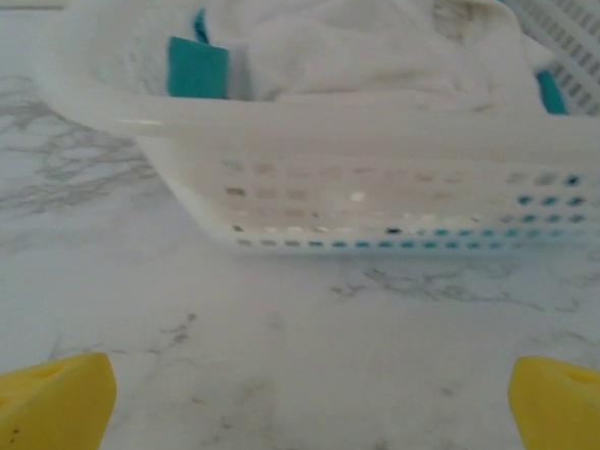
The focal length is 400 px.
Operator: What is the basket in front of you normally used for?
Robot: It is normally used for holding and carrying things such as laundry.
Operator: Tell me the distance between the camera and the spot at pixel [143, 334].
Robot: About 17.0 cm
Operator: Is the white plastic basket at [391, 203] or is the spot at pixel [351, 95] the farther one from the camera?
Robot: The spot at pixel [351, 95]
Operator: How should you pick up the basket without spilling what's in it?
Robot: Grip the rim firmly and keep it level.
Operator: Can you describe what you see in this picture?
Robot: A white plastic basket with holes in its sides, holding white and teal fabric, sits on a white marble-patterned surface, with two yellow gripper fingertips at the bottom corners.
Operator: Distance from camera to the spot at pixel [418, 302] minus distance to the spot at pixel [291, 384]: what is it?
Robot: About 2.8 cm
